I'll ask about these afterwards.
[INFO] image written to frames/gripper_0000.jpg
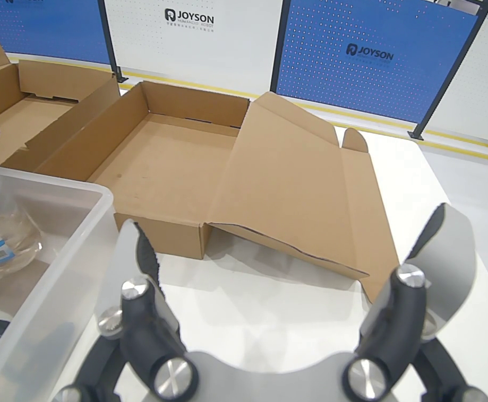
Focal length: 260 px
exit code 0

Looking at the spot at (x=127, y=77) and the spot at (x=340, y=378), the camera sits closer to the spot at (x=340, y=378).
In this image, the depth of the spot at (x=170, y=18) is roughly 2114 mm.
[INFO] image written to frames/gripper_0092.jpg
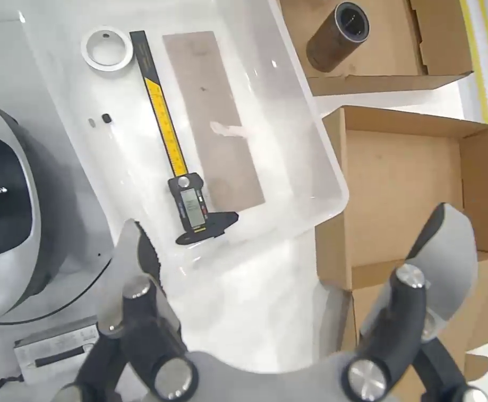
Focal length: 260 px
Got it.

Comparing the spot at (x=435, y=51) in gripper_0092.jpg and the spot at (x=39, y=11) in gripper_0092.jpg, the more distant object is the spot at (x=435, y=51) in gripper_0092.jpg.
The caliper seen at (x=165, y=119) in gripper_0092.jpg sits 285 mm from the camera.
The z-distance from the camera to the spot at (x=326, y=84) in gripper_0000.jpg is 2216 mm.
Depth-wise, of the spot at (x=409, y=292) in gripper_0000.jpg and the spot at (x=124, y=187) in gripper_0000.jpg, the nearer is the spot at (x=409, y=292) in gripper_0000.jpg.
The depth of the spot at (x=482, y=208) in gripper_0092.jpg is 377 mm.
